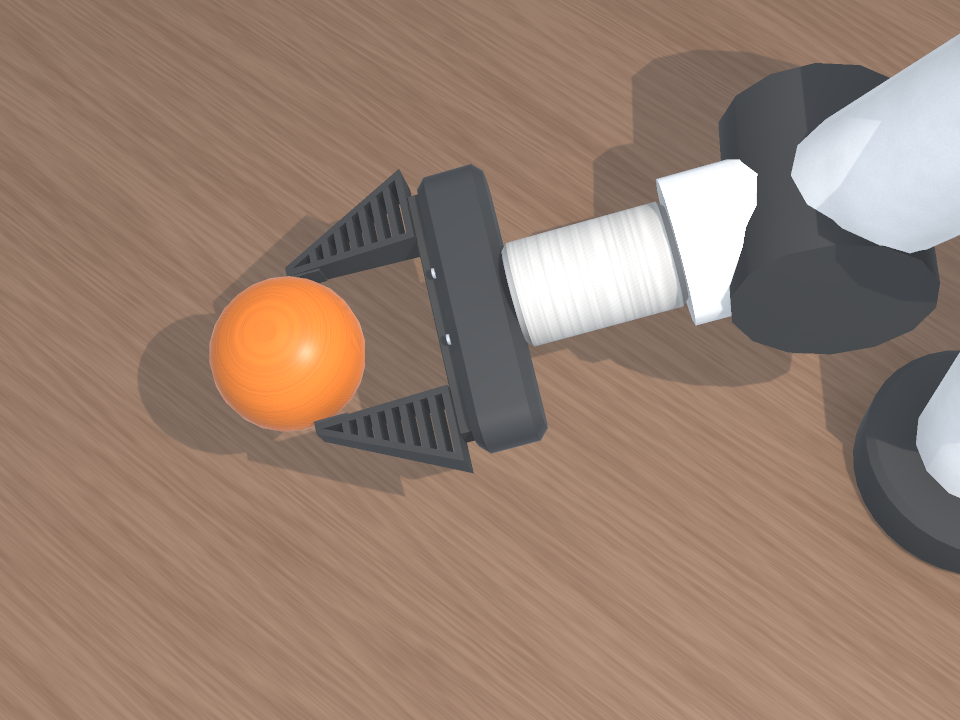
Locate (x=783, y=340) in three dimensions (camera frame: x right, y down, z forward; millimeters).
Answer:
(141, -9, 676)

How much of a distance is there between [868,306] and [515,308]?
15.8cm

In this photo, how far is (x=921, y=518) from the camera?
0.738m

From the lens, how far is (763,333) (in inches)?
26.41

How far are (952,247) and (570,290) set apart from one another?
318 millimetres

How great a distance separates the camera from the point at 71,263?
841mm

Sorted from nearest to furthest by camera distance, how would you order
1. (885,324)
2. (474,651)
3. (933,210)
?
1. (933,210)
2. (885,324)
3. (474,651)

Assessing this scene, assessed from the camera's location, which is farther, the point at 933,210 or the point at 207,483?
the point at 207,483

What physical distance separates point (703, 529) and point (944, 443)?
131mm

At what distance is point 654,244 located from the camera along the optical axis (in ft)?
2.147

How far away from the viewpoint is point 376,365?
813 millimetres

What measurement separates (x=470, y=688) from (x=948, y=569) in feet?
0.841

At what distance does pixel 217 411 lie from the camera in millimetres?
796

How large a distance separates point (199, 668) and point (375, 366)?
0.631 feet

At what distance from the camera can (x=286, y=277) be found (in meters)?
0.685

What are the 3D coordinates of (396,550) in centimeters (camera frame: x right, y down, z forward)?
(-4.4, 9.9, 75.8)

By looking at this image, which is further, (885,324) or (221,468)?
(221,468)

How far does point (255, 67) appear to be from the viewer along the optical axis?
918mm

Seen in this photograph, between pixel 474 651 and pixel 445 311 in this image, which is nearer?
pixel 445 311

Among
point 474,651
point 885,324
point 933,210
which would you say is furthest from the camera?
point 474,651

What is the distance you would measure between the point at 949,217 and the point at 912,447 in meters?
0.217

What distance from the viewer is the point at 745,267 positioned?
63.4 centimetres

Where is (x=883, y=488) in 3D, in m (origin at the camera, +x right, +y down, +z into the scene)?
(0.208, 0.066, 0.749)
